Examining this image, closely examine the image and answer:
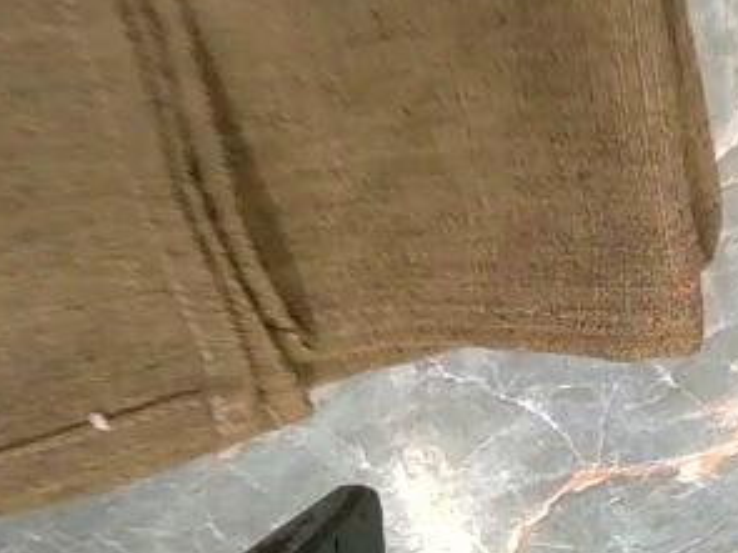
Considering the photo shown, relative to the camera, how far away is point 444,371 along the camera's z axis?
0.228 m

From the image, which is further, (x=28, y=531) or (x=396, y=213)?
(x=28, y=531)

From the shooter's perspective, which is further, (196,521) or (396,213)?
(196,521)

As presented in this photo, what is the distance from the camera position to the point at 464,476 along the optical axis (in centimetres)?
24.3

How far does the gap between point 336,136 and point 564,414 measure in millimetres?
81

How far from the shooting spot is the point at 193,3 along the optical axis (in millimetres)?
183

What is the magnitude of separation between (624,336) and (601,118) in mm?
42

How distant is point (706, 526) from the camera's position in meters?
0.250

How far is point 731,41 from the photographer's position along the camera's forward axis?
191 mm

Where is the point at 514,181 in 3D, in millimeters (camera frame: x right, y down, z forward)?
(26, -17, 192)

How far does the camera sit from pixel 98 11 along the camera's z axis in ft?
0.592

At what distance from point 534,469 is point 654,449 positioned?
2.8 centimetres

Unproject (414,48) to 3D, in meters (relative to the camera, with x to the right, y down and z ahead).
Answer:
(0.008, -0.037, 0.184)

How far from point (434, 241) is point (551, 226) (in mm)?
22

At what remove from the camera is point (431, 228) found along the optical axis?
0.201m

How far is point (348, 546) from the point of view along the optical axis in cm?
13.0

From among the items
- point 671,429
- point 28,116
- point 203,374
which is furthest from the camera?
point 671,429

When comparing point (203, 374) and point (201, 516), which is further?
point (201, 516)

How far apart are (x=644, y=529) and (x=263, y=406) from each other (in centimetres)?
9.8

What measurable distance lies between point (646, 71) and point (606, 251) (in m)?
0.034

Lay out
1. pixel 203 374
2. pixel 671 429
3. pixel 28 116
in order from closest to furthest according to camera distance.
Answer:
pixel 28 116, pixel 203 374, pixel 671 429

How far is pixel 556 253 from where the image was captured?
0.195m

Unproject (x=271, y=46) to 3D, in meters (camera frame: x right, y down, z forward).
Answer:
(-0.015, -0.037, 0.187)
